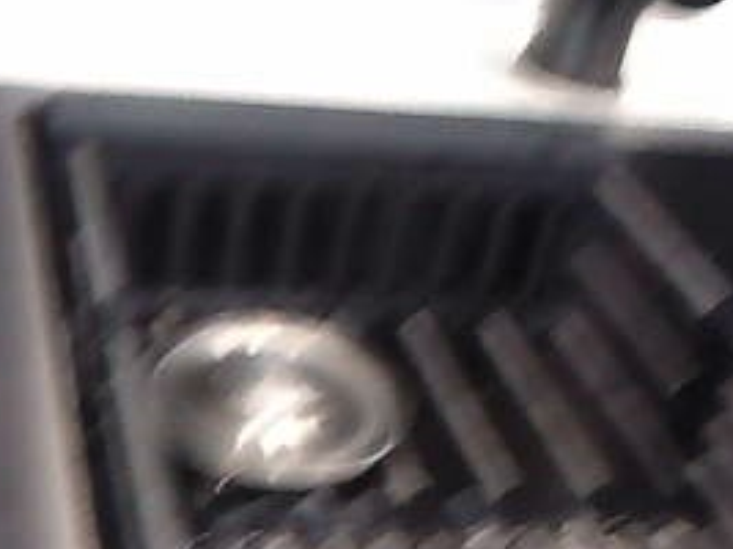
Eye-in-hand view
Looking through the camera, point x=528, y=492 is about 15.5 in away.
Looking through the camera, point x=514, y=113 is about 18.8 in away.
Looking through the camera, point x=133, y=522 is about 10.4 in away.
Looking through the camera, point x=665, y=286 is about 16.6 in away.
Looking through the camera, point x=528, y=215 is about 18.2 in away.
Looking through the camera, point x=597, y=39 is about 20.4 in away.
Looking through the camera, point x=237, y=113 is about 16.9 in away.
